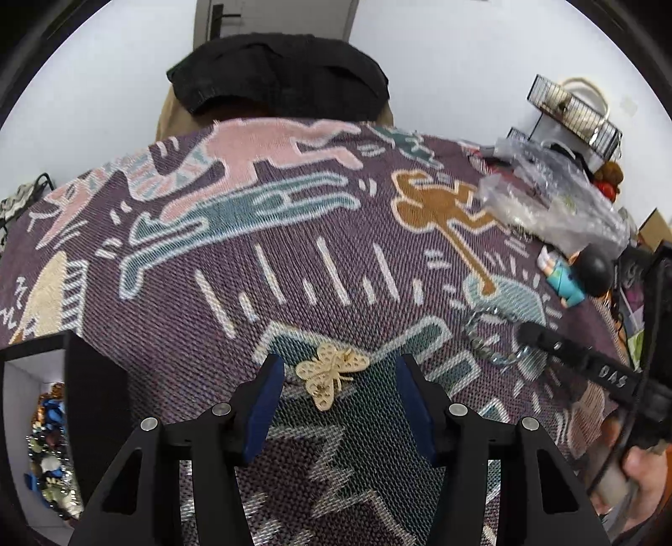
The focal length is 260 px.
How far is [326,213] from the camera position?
22.0cm

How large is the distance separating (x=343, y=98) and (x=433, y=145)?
207 millimetres

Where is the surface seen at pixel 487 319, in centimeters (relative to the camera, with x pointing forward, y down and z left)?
(18.7, 2.2, -12.3)

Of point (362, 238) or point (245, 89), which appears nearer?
point (362, 238)

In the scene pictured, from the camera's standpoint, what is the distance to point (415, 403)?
0.271ft

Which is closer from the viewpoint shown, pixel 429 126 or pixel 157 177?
pixel 157 177

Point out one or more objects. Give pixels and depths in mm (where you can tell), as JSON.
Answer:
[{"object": "bracelet", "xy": [487, 340]}, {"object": "chair", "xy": [277, 80], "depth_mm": 370}, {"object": "gold insect-shaped brooch", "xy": [332, 372], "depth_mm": 139}, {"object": "wire rack", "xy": [571, 114]}]

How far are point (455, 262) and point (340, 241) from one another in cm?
10.6

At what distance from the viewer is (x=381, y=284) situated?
18.7 cm

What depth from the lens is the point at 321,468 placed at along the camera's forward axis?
11.2 cm

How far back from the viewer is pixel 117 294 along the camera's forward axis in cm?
13.9

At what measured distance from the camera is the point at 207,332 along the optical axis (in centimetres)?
14.2

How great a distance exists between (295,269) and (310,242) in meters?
0.030

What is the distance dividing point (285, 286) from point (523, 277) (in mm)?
247

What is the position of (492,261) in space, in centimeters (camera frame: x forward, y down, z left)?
(23.1, -3.1, -15.8)

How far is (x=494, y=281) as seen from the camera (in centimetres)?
21.5

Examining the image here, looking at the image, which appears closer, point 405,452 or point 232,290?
point 405,452

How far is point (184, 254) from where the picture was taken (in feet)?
0.557
